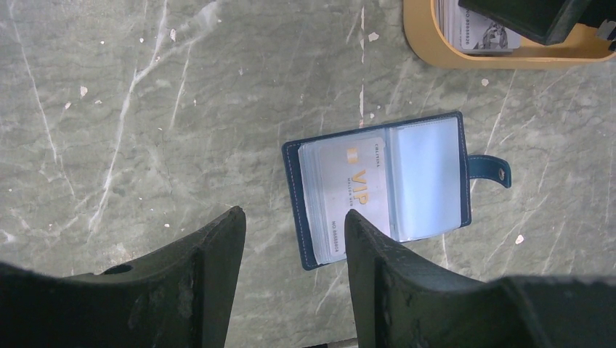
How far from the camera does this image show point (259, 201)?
23.8 centimetres

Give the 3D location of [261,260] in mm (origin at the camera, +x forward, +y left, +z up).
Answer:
(245, 35, -66)

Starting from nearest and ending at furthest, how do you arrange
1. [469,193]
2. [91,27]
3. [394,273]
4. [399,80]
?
[394,273]
[91,27]
[399,80]
[469,193]

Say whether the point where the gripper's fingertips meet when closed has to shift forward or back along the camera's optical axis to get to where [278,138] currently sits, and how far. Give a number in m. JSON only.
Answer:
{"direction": "forward", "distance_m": 0.085}

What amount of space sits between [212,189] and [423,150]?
167 mm

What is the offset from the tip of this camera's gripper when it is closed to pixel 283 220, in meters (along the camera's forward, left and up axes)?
(0.096, 0.012, -0.018)

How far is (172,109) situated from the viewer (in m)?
0.213

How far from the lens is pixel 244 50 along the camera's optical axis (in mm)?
219

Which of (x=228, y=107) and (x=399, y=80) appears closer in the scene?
(x=228, y=107)

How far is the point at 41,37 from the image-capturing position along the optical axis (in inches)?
7.44

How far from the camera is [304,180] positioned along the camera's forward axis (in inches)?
9.38

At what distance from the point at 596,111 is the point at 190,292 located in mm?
406

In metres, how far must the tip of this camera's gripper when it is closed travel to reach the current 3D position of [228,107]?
0.110

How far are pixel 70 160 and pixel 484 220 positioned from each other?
1.111 ft

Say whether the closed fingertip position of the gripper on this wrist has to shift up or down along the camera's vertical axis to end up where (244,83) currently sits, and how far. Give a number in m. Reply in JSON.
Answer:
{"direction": "up", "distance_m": 0.084}

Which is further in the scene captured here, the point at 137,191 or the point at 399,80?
the point at 399,80

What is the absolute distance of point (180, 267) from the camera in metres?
0.077

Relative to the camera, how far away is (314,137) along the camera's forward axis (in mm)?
239

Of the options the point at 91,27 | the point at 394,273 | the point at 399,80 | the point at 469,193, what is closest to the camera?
the point at 394,273

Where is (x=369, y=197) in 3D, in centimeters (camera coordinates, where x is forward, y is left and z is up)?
(24.5, -4.9, -1.7)

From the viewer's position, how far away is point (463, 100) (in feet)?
0.886

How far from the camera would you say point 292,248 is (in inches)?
9.83

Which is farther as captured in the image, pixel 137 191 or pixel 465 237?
pixel 465 237

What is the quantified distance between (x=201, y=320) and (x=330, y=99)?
0.188 metres

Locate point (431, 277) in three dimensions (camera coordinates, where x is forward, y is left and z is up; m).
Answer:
(0.070, -0.028, -0.023)

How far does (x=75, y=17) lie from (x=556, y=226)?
1.463 ft

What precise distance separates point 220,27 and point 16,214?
18.0 centimetres
